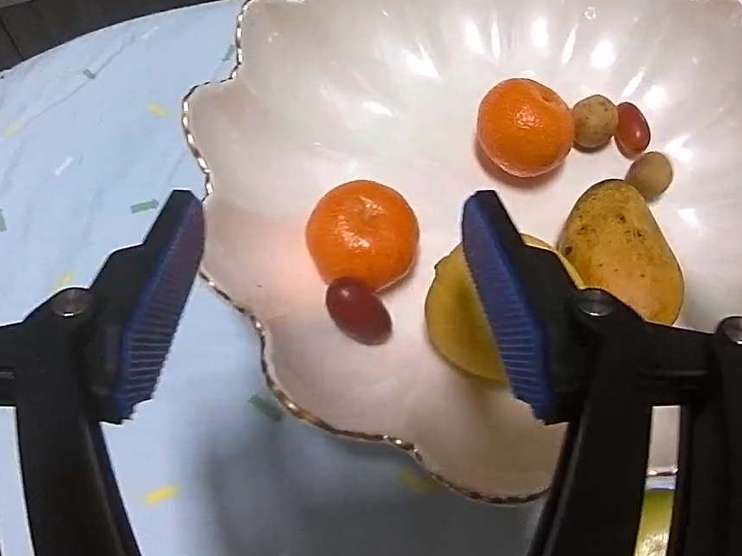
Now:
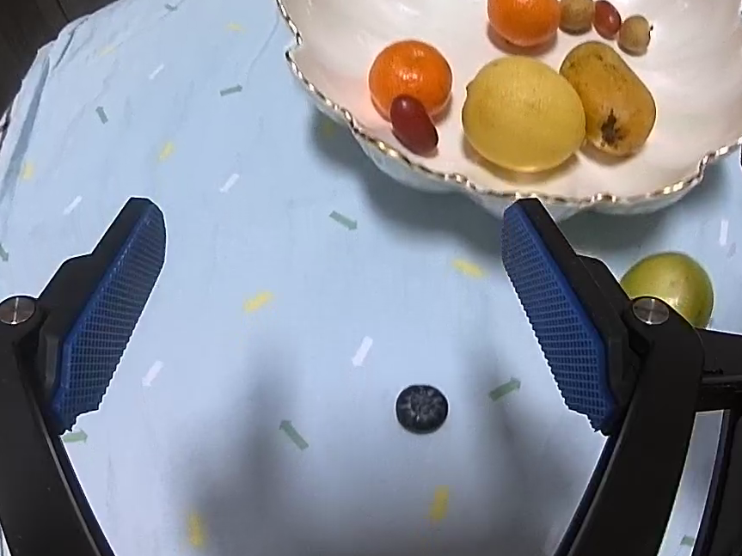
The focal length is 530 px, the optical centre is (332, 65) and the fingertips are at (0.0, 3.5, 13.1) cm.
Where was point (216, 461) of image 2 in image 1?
out of view
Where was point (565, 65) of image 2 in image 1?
[573, 225]
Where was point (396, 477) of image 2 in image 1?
out of view
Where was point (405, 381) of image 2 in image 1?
out of view
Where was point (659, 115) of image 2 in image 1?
[687, 295]
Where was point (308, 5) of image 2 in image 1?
[225, 130]
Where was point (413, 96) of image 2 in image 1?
[360, 279]
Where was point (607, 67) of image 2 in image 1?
[630, 235]
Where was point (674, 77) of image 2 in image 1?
[709, 220]
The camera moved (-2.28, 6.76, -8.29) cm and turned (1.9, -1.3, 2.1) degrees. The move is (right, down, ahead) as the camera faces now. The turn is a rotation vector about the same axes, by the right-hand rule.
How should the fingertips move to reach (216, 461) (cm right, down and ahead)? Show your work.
In image 1: out of view, so can't triangulate
Depth by eye ≈ 17.2 cm
Right of the camera ≈ -4.8 cm
Down from the camera ≈ 16.5 cm
From the fingertips = (right, down, depth) - fingertips = (-4.8, 16.5, 17.2) - (0.0, 3.5, 13.1) = (-4.8, 13.0, 4.1) cm
Between the fingers? no
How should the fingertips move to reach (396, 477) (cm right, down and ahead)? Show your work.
In image 1: out of view, so can't triangulate
Depth by eye ≈ 16.3 cm
Right of the camera ≈ 2.6 cm
Down from the camera ≈ 16.4 cm
From the fingertips = (right, down, depth) - fingertips = (2.6, 16.4, 16.3) - (0.0, 3.5, 13.1) = (2.6, 12.9, 3.2) cm
Between the fingers? no
